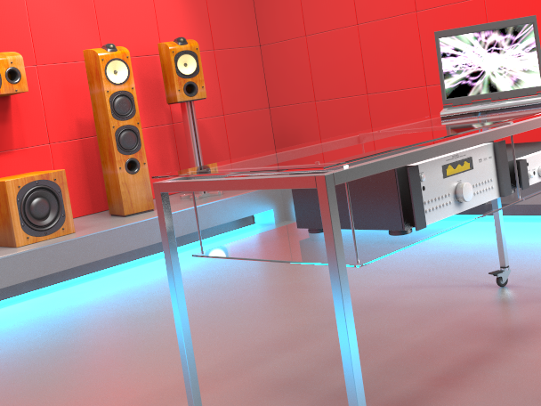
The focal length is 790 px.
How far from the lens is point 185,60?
16.6 ft

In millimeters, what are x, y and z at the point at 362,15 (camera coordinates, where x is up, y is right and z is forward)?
(1321, 650, 5514)

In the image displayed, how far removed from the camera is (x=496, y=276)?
2998mm

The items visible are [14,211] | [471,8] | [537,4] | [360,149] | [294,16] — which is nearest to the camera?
[360,149]

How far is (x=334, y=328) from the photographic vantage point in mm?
2818

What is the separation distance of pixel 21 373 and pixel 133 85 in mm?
2341

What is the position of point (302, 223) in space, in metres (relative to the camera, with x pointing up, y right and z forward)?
(-0.05, 0.08, 2.00)

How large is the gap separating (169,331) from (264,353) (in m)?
0.56

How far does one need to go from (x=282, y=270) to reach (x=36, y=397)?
156 centimetres

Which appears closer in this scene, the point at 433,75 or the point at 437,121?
the point at 437,121

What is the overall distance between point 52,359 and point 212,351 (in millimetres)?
637

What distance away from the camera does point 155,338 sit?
3.01 meters

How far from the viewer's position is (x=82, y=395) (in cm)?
250

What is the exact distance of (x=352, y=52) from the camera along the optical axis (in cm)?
564

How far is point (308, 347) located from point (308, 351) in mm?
37

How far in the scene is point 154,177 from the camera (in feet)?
6.16

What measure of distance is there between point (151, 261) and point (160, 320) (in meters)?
1.35

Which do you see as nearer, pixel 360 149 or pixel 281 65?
pixel 360 149

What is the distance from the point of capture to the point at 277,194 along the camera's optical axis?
5.27 meters

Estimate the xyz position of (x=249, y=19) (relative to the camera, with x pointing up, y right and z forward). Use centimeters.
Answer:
(146, -17, 619)

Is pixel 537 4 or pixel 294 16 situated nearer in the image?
pixel 537 4

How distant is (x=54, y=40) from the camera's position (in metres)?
4.98

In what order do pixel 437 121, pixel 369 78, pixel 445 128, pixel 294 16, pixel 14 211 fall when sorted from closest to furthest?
pixel 445 128, pixel 437 121, pixel 14 211, pixel 369 78, pixel 294 16
